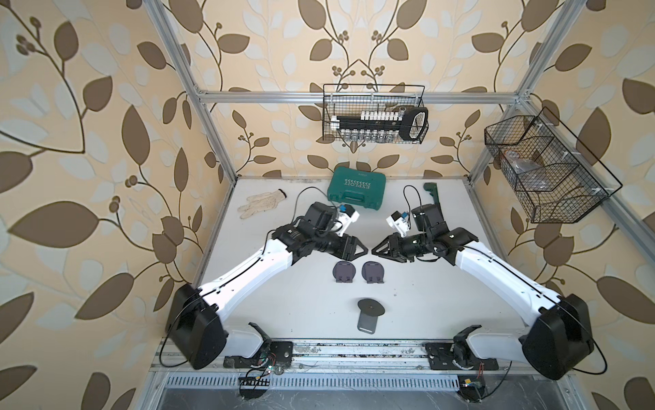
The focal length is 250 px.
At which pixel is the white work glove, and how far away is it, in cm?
(264, 201), 112.7 cm
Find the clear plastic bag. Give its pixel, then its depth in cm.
(531, 176), 71.5 cm
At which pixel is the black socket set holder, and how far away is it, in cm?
(372, 126), 85.5 cm
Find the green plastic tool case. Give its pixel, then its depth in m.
(346, 184), 1.135 m
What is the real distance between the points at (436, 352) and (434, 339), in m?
0.043
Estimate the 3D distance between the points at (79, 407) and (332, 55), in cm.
111.9
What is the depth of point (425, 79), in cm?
89.3
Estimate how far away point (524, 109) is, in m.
0.904
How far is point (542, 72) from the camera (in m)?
0.839
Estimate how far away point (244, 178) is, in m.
1.246
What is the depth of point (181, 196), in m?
0.879
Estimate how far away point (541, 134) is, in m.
0.809
